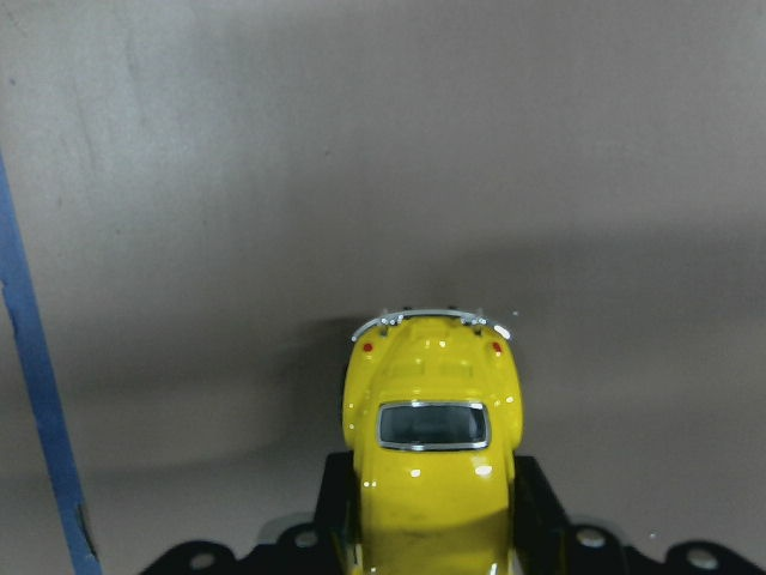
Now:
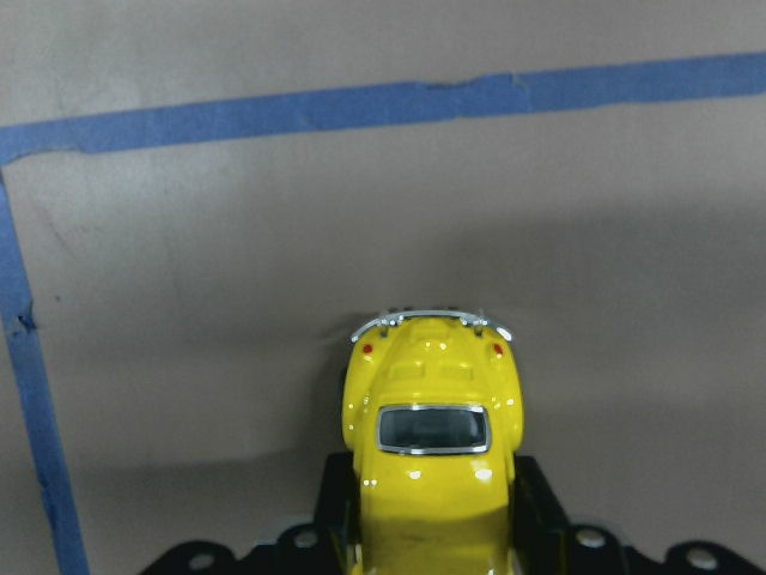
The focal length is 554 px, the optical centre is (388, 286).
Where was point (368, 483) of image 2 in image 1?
moved
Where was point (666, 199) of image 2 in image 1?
out of view
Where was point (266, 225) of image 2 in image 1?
out of view
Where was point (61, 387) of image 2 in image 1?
[18, 179]
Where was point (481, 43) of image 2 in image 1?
out of view
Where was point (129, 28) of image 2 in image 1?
out of view
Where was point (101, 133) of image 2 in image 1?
out of view
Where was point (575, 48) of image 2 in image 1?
out of view
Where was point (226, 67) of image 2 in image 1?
out of view
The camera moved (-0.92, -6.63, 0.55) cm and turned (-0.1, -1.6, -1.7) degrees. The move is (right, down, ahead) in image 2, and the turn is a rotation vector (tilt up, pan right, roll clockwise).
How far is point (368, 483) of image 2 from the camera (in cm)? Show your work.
In image 1: it moved, so can't triangulate
Depth ~ 12.2 cm
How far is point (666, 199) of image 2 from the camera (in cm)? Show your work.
In image 1: out of view, so can't triangulate
Depth ~ 14.2 cm
